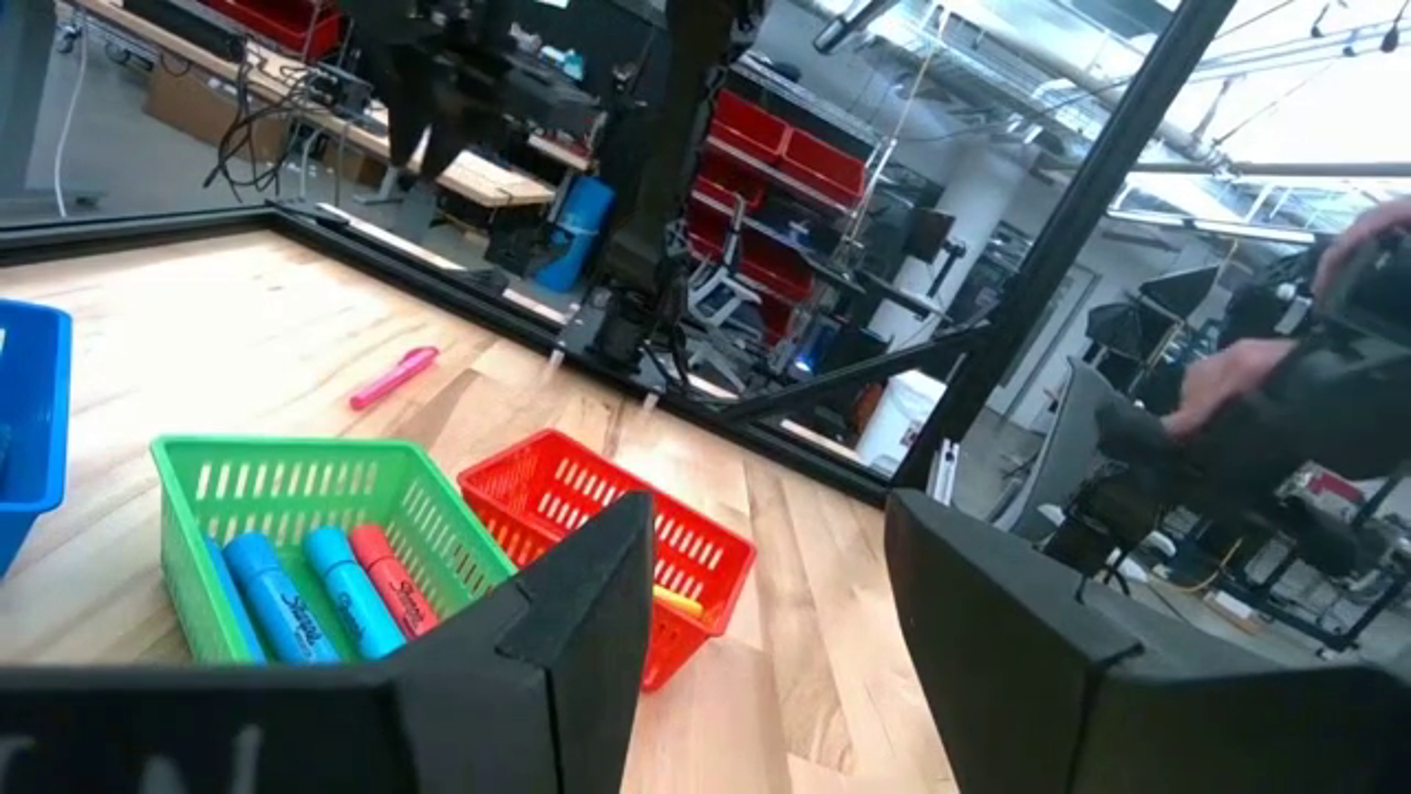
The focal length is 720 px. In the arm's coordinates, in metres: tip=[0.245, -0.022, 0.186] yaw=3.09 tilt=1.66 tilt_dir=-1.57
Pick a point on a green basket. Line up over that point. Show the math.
Green basket: at (272, 486)
Where the gripper would land: below the picture
Error right in the picture: about -0.150 m
Error up in the picture: about 0.192 m
Picture right, in the arm's axes = (cos(yaw), sin(yaw)) = (cos(3.09), sin(3.09)) = (-0.999, 0.052)
Picture up, in the arm's axes = (-sin(yaw), cos(yaw)) = (-0.052, -0.999)
Move = error right * picture right + error up * picture up = -0.150 * (-0.999, 0.052) + 0.192 * (-0.052, -0.999) = (0.140, -0.200) m
Target = tip + move = (0.245, -0.022) + (0.140, -0.200) = (0.385, -0.222) m
Length of the move = sqrt(0.140^2 + (-0.200)^2) = 0.244 m
Lined up before the move (within 0.02 m)? 0.244 >= 0.02, so no
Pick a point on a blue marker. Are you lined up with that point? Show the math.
Blue marker: at (364, 616)
Where the gripper would land: below the picture
Error right in the picture: about -0.084 m
Error up in the picture: about 0.161 m
Picture right, in the arm's axes = (cos(yaw), sin(yaw)) = (cos(3.09), sin(3.09)) = (-0.999, 0.052)
Picture up, in the arm's axes = (-sin(yaw), cos(yaw)) = (-0.052, -0.999)
Move = error right * picture right + error up * picture up = -0.084 * (-0.999, 0.052) + 0.161 * (-0.052, -0.999) = (0.076, -0.165) m
Target = tip + move = (0.245, -0.022) + (0.076, -0.165) = (0.321, -0.187) m
Length of the move = sqrt(0.076^2 + (-0.165)^2) = 0.182 m
Lined up (within 0.02 m)? 0.182 >= 0.02, so no
